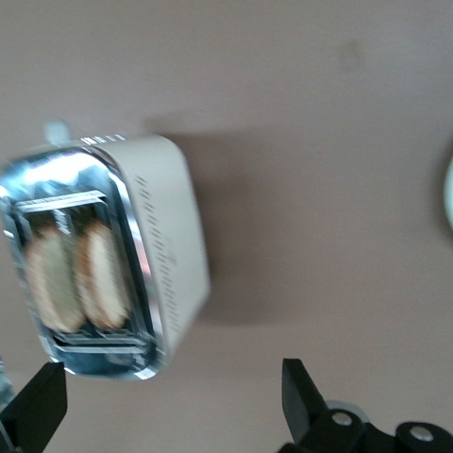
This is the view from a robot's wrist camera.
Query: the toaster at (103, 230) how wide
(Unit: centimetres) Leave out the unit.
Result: 22.0
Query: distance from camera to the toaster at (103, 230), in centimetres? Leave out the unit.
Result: 34.1
